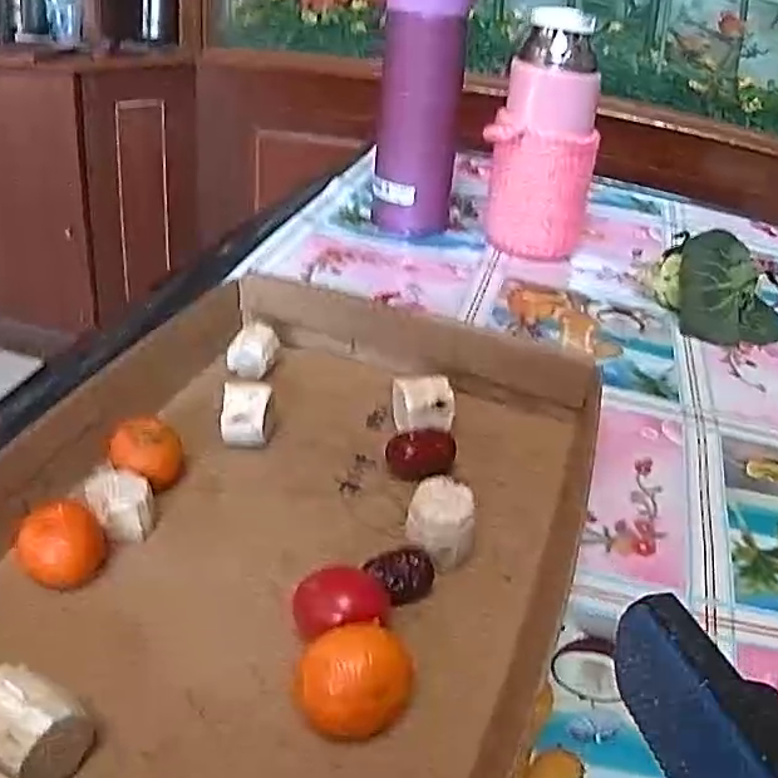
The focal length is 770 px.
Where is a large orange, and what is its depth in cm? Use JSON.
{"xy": [355, 680], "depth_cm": 21.1}
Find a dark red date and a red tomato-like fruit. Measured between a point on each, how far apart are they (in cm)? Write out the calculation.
Dark red date: pixel (402, 575), depth ≈ 26.6 cm
Red tomato-like fruit: pixel (338, 599), depth ≈ 24.2 cm
Offset across the image ≈ 2.4 cm
Depth offset = 26.6 - 24.2 = 2.4 cm
Total distance = √(offset across the image² + depth offset²) = √(2.4² + 2.4²) = 3.4 cm
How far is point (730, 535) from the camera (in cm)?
31.0
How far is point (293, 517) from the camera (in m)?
0.311
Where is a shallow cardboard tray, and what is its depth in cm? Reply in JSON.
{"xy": [531, 569], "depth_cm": 29.1}
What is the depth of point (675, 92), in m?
1.259
